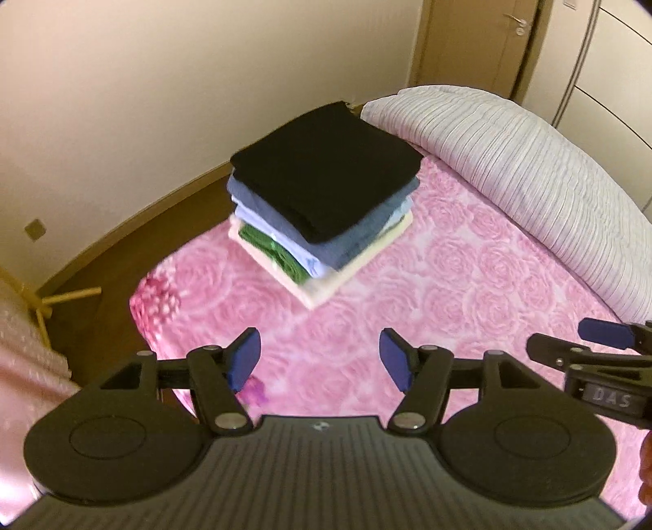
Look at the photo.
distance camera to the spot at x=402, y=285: 57.1 centimetres
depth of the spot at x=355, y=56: 160.2 centimetres
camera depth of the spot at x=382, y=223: 48.9 centimetres
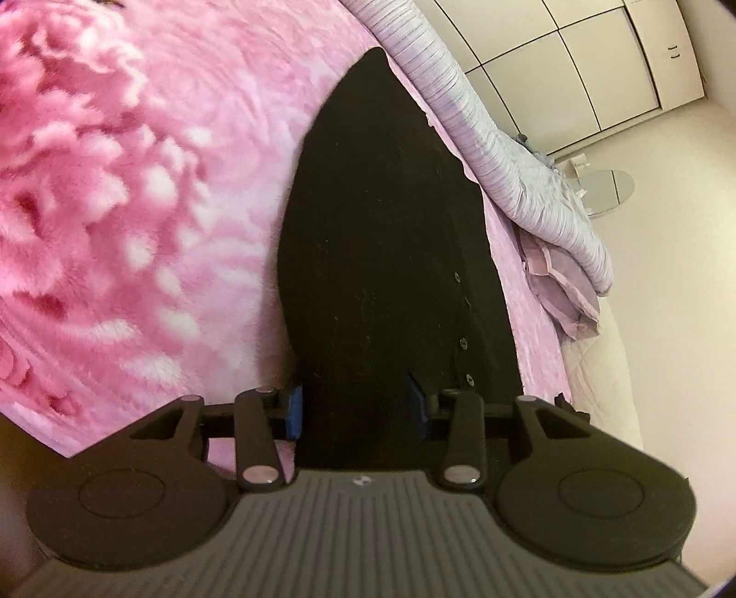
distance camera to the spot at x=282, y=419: 8.9 centimetres
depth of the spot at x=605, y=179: 174.9 centimetres
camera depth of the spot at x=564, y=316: 114.4 centimetres
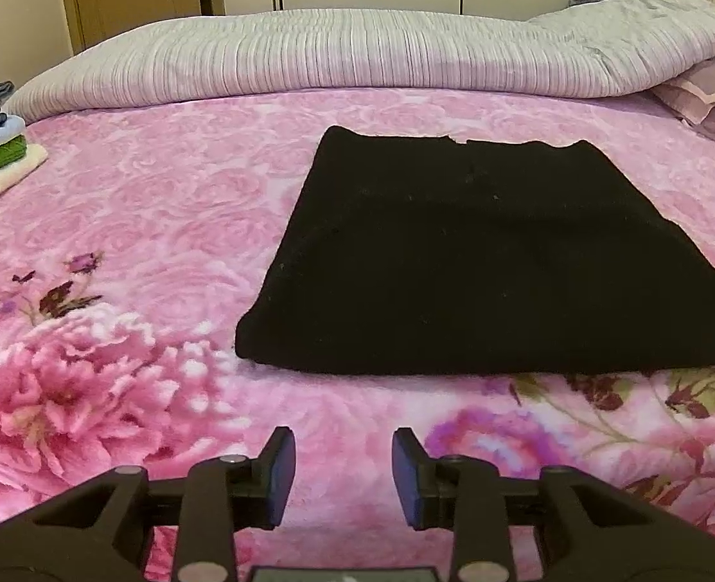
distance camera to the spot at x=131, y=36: 99.4 centimetres
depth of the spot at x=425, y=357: 30.3 centimetres
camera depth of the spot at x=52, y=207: 55.2 centimetres
